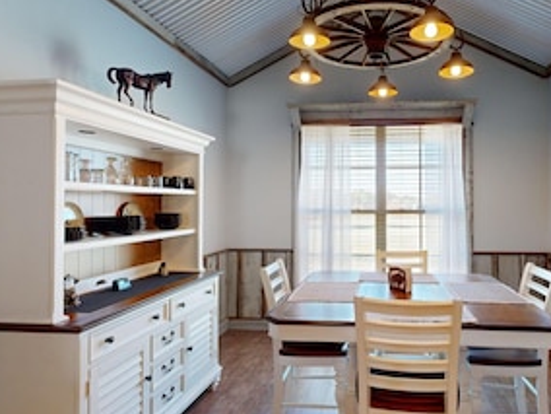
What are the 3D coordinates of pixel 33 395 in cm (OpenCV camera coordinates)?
(-103, 82, 229)

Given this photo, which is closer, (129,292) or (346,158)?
(129,292)

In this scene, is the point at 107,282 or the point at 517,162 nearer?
the point at 107,282

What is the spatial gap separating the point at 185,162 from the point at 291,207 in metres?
1.64

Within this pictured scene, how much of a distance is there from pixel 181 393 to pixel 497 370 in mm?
1971

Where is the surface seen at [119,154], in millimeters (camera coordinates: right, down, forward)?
(-1014, -364, 3378)

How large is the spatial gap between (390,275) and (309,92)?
2.81 m

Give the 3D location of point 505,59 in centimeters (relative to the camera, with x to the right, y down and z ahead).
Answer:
(242, -154, 449)

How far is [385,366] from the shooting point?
190 centimetres

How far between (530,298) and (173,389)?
2.37m

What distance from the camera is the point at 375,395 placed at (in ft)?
6.78

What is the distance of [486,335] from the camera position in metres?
2.11

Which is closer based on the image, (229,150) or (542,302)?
(542,302)

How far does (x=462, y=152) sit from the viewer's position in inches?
183

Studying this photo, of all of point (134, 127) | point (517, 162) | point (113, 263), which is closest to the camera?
point (134, 127)

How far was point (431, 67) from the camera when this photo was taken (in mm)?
4737

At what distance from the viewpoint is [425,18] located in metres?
2.01

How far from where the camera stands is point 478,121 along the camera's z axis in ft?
15.1

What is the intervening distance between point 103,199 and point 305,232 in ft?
7.77

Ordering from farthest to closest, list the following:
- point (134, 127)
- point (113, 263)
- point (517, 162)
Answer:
point (517, 162) > point (113, 263) > point (134, 127)

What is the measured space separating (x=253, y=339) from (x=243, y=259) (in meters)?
0.86

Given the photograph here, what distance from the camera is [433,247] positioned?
4.80m

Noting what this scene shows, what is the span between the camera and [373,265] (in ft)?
16.5
